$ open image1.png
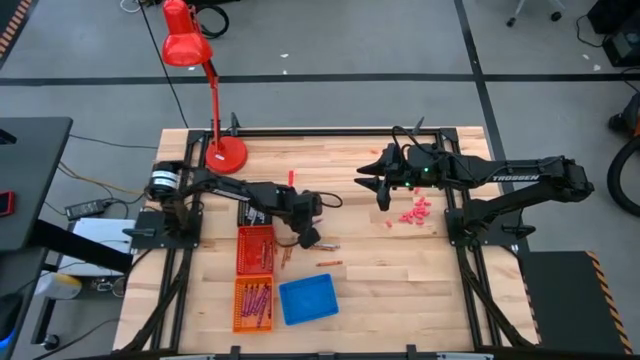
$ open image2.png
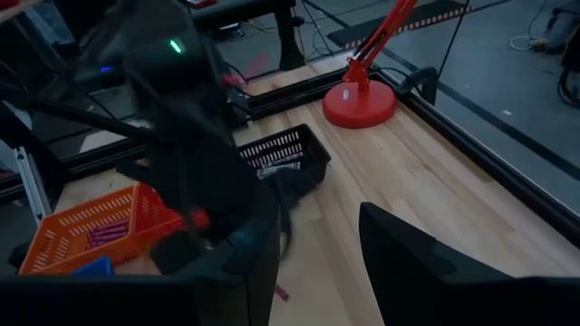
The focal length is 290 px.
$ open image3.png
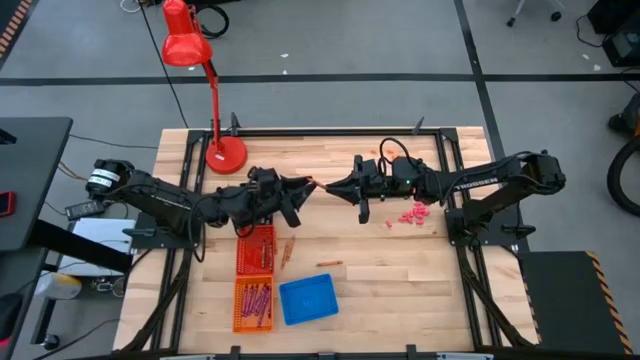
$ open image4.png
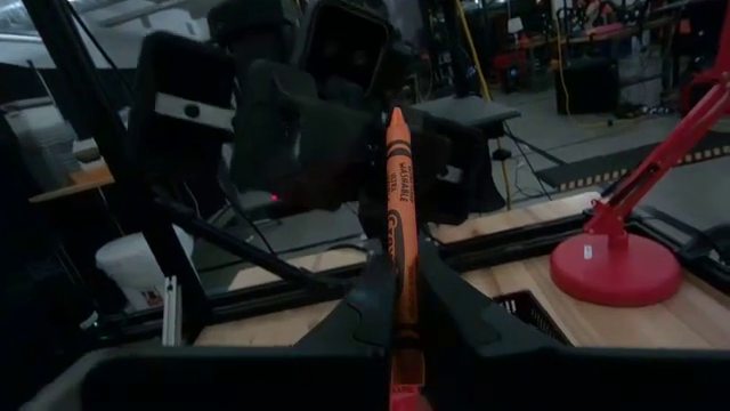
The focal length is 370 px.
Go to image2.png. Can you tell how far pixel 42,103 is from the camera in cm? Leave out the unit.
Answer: 50.6
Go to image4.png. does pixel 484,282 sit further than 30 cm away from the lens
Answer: Yes.
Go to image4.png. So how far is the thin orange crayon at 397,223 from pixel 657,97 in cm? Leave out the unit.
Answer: 491.5
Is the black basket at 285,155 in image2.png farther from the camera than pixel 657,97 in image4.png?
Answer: No.
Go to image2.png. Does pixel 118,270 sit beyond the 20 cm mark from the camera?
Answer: Yes.
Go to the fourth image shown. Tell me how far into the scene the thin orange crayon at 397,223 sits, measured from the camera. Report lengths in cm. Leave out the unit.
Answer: 10.6
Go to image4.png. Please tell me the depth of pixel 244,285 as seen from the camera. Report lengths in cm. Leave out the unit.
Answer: 72.1
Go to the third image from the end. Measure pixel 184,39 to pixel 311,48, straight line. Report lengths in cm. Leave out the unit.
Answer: 289.3
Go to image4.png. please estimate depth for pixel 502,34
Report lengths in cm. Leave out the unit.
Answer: 501.6
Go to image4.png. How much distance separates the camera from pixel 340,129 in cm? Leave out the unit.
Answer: 13.6
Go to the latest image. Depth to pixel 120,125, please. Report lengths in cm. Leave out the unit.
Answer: 52.2
